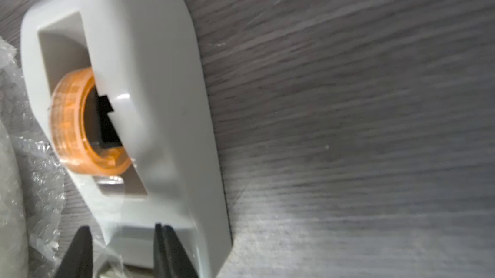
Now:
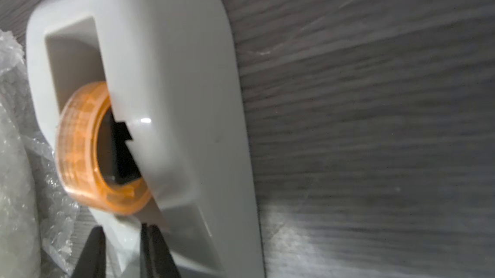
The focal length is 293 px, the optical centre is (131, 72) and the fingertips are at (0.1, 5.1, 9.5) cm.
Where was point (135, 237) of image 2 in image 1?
[119, 206]
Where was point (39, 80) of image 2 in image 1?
[33, 67]
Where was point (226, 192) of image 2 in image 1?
[193, 159]
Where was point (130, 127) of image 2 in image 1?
[111, 102]
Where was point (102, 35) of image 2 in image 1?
[87, 26]
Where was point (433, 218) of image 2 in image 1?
[353, 167]
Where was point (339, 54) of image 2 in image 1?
[277, 42]
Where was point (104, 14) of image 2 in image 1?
[89, 9]
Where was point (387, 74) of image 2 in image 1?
[312, 54]
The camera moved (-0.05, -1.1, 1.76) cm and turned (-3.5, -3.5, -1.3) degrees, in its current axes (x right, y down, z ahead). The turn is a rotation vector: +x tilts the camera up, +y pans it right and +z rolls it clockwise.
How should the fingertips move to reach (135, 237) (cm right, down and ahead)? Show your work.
Same point in image 1: (119, 206)
Lens distortion: small
With the camera's turn undone = (119, 206) rotated by (3.5, 3.5, 1.3) degrees = (134, 185)
Parallax in y = 185 − 237 = -52 px
Pixels from centre = 185 − 72 = 113 px
Depth = (focal length × move down − pixels from centre × move ahead) / parallax = (293 × (-1.1) − 113 × 1.76) / (-52) = (-322.3 − 198.88) / (-52) = -521.18 / (-52) = 10.0 cm
Right of the camera ≈ 0.2 cm
Down from the camera ≈ 5.3 cm
Offset = (right, down, depth) − fingertips = (0.2, 5.3, 10.0) − (0.1, 5.1, 9.5) = (0.1, 0.2, 0.5) cm
Between the fingers? yes
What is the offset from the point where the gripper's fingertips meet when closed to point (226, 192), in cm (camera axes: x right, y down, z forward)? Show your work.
Same point in image 1: (193, 159)
Lens distortion: small
With the camera's turn undone = (193, 159) rotated by (3.5, 3.5, 1.3) degrees = (209, 143)
Parallax in y = 143 − 192 = -49 px
Pixels from centre = 143 − 72 = 71 px
Depth = (focal length × move down − pixels from centre × move ahead) / parallax = (293 × (-1.1) − 71 × 1.76) / (-49) = (-322.3 − 124.96) / (-49) = -447.26 / (-49) = 9.1 cm
Right of the camera ≈ 3.0 cm
Down from the camera ≈ 3.5 cm
Offset = (right, down, depth) − fingertips = (3.0, 3.5, 9.1) − (0.1, 5.1, 9.5) = (2.9, -1.6, -0.4) cm
Between the fingers? maybe
